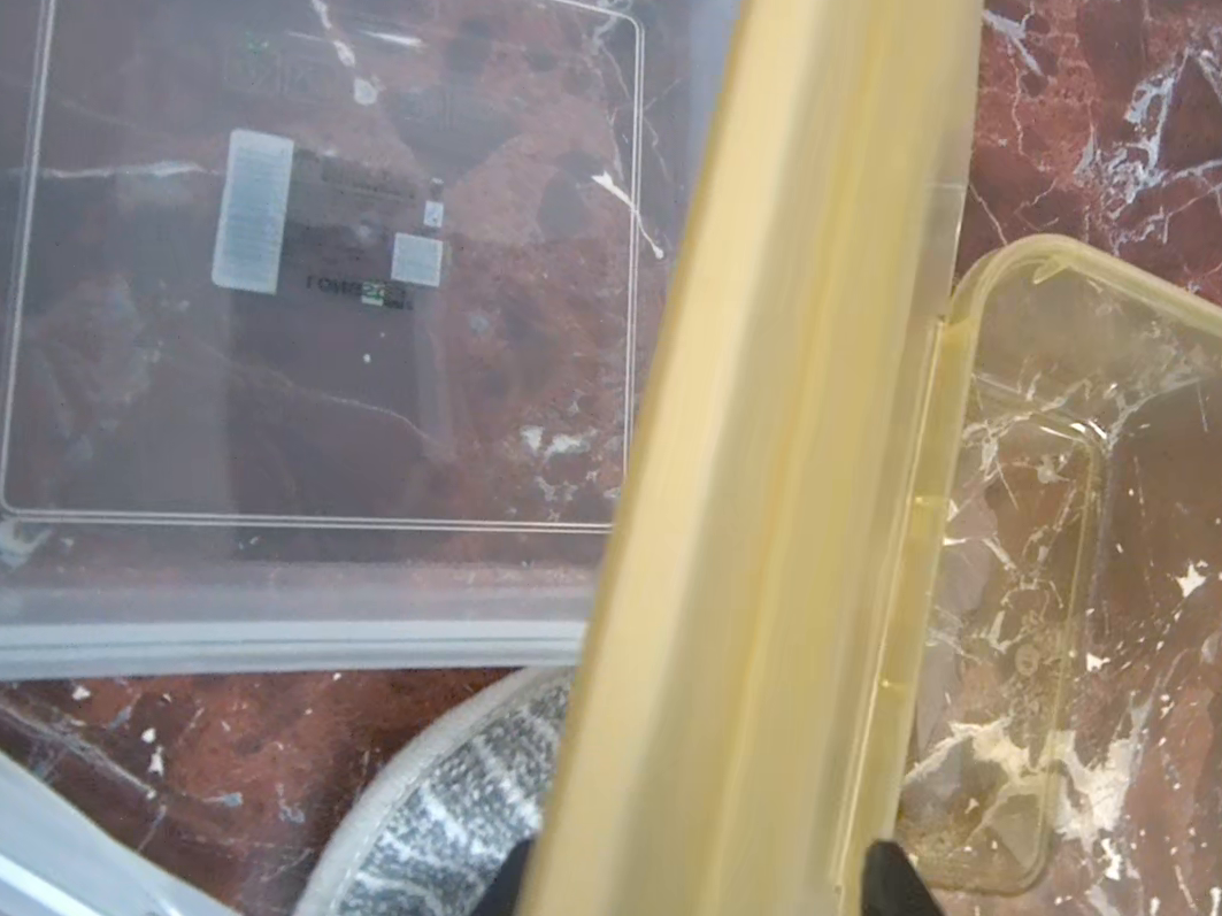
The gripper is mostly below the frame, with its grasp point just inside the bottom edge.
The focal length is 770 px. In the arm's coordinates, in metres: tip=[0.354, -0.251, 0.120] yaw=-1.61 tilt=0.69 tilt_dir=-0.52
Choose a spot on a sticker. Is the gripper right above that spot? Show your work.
Sticker: at (258, 171)
Where the gripper would land: (568, 719)
Error right in the image ≈ -0.075 m
Error up in the image ≈ 0.121 m
Image right, in the arm's axes = (cos(yaw), sin(yaw)) = (cos(-1.61), sin(-1.61)) = (-0.039, -0.999)
Image up, in the arm's axes = (-sin(yaw), cos(yaw)) = (0.999, -0.039)
Move = error right × image right + error up × image up = -0.075 × (-0.039, -0.999) + 0.121 × (0.999, -0.039) = (0.124, 0.070) m
New position = tip + move = (0.354, -0.251) + (0.124, 0.070) = (0.478, -0.181) m
Length of the move = √(0.124² + 0.070²) = 0.142 m
Lined up (within 0.02 m)? 0.142 ≥ 0.02, so no
